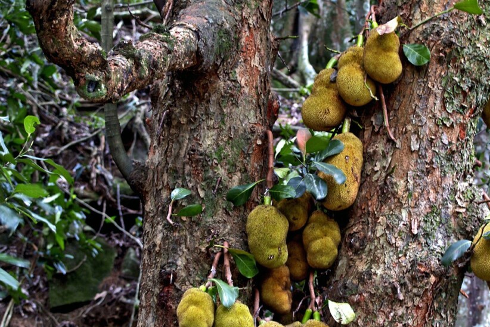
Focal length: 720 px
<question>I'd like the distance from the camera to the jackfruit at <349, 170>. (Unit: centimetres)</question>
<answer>about 295 cm</answer>
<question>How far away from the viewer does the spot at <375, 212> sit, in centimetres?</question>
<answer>about 290 cm</answer>
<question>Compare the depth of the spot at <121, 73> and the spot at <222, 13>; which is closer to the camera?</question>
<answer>the spot at <121, 73></answer>
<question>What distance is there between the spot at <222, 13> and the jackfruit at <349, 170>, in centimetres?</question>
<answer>about 86 cm</answer>
